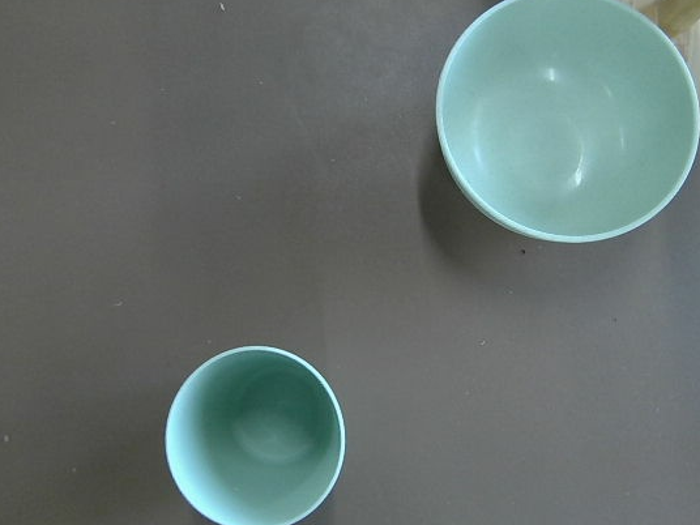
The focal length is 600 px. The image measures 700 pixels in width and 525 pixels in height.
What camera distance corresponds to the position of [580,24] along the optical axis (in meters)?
0.322

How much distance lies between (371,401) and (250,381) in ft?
0.227

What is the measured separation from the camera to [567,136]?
35.0 cm

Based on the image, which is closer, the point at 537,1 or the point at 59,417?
the point at 537,1

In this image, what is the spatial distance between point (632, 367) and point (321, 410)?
0.589 ft

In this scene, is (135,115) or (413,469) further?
(135,115)

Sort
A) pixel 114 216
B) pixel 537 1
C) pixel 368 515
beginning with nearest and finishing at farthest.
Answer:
1. pixel 537 1
2. pixel 368 515
3. pixel 114 216

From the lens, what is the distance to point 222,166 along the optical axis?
14.14 inches

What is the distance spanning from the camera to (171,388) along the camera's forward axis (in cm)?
34.4

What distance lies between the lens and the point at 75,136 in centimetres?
36.2

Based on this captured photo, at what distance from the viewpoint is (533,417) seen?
339mm

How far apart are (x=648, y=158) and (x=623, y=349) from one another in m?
0.109

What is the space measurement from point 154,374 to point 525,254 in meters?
0.224

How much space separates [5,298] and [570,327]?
324 mm

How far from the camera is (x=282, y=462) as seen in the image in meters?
0.333

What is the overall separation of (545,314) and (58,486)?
290 millimetres

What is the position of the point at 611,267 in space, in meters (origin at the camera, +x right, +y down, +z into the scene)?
(0.154, 0.003, 0.349)

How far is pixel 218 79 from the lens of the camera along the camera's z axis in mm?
366

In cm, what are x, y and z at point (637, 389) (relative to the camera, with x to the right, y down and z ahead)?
(16.5, 7.3, 34.0)

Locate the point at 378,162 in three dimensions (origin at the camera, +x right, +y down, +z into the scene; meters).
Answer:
(0.017, -0.059, 0.359)

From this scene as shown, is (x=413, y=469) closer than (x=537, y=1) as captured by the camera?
No

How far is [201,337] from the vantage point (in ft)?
1.138

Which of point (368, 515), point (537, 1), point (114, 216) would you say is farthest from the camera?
point (114, 216)
